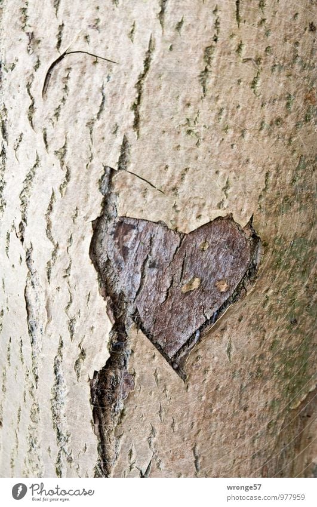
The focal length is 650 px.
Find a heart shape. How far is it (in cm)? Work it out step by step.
Position in the image: (176, 277)
Opposite edges: (107, 291), (256, 260)
Span in pixels = √((256 - 107)² + (291 - 260)²) = 152 px
Real span ≈ 10.0 cm
Distance from the camera = focal length · real span / span in pixels = 650 · 10.0 / 152 = 42.8 cm
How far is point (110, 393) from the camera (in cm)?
44.2
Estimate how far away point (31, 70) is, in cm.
42.3
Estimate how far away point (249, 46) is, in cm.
41.5
